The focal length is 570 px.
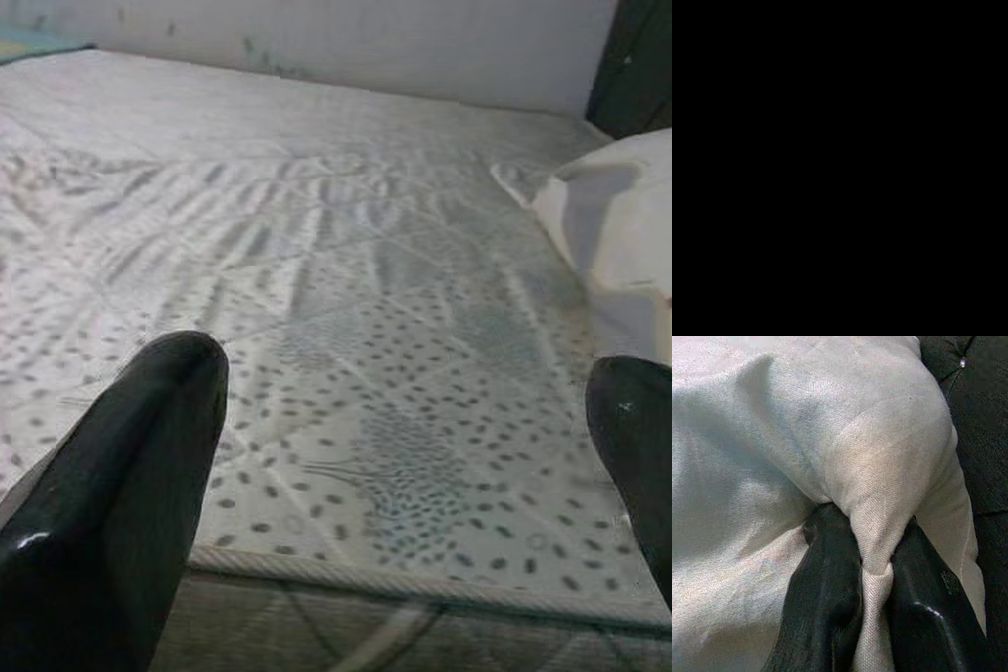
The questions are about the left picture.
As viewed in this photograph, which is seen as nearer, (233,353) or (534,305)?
(233,353)

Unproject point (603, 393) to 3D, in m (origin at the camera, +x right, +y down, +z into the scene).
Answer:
(0.045, 0.010, 0.094)

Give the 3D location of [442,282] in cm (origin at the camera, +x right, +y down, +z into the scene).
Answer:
(10.2, -5.1, 54.5)

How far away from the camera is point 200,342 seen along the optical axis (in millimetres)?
96

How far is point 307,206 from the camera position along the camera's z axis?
0.68 meters

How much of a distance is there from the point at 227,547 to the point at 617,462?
221 mm

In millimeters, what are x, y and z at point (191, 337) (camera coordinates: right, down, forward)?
(-24, 0, 98)

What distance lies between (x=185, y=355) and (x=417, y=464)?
26.3cm

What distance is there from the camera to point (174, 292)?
47.4cm

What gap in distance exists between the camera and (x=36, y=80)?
1079mm

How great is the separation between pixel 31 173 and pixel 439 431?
574 mm

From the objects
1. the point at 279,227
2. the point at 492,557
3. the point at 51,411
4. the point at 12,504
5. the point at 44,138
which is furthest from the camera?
the point at 44,138

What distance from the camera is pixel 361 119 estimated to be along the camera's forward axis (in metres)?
1.12

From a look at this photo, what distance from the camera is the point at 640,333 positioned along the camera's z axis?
0.39m

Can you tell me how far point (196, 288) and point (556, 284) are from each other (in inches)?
14.00

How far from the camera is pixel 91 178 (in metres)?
0.68

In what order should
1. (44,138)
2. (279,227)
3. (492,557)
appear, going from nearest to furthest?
(492,557) → (279,227) → (44,138)

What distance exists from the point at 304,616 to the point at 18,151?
0.70 meters

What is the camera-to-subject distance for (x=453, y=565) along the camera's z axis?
0.908ft

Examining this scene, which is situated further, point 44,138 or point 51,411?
point 44,138

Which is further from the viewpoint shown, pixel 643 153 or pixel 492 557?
pixel 643 153

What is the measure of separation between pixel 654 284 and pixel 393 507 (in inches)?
9.88

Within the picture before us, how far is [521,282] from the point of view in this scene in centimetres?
57.2
